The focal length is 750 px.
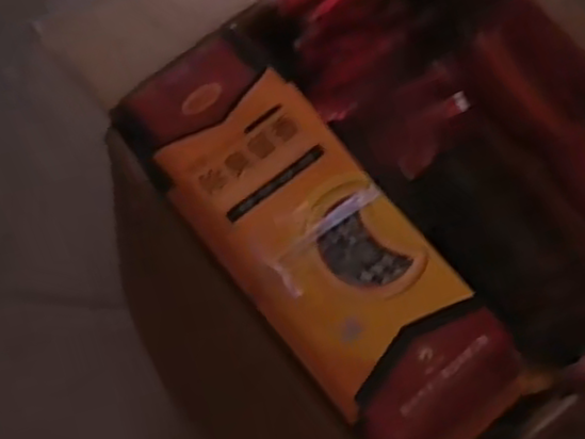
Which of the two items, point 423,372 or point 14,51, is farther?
point 14,51

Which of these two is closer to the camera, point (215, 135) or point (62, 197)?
point (215, 135)

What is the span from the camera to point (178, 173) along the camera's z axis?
51.1 cm

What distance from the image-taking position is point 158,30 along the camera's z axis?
0.625 m

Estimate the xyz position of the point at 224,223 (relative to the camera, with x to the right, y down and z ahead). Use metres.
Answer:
(-0.045, 0.003, 0.499)

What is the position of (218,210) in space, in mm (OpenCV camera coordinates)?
(-49, -6, 501)

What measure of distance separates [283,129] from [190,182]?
0.249 feet

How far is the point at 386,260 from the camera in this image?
49.4 centimetres

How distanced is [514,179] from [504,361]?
166mm

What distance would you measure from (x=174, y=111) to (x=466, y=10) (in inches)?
9.36

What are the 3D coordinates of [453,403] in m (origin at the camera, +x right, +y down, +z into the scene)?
(0.104, 0.118, 0.475)

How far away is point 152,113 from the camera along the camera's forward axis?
1.744ft

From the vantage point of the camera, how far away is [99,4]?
0.652 meters

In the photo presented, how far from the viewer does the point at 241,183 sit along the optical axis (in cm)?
50.9

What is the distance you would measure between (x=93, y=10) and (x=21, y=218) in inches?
14.60

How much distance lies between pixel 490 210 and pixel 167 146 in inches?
10.34

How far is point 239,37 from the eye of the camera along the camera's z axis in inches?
21.47

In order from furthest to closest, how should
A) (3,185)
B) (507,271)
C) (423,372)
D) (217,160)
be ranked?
(3,185), (507,271), (217,160), (423,372)

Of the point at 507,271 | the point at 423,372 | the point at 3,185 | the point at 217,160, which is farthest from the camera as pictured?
the point at 3,185

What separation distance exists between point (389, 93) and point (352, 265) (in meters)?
0.150

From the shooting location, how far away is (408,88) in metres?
0.568

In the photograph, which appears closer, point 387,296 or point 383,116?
point 387,296

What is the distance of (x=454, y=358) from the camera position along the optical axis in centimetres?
47.2
